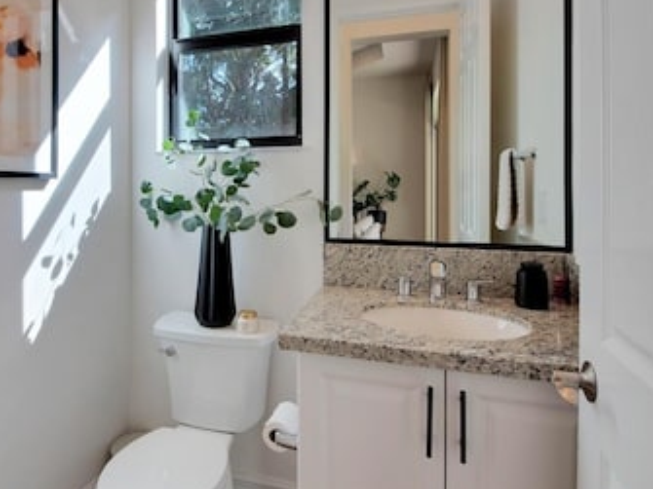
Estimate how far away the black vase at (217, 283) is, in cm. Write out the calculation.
Edges: (215, 227), (215, 329)
Real size ~ 35.7 cm
Size in pixels = 329 - 227 = 102 px
Focal length ~ 470 px
Distance from the camera = focal length * real size / size in pixels = 470 * 35.7 / 102 = 164.5 cm
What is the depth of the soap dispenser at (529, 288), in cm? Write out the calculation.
Edges: (531, 260), (531, 309)
Real size ~ 13.6 cm
Size in pixels = 309 - 260 = 49 px
Distance from the camera = focal length * real size / size in pixels = 470 * 13.6 / 49 = 130.4 cm
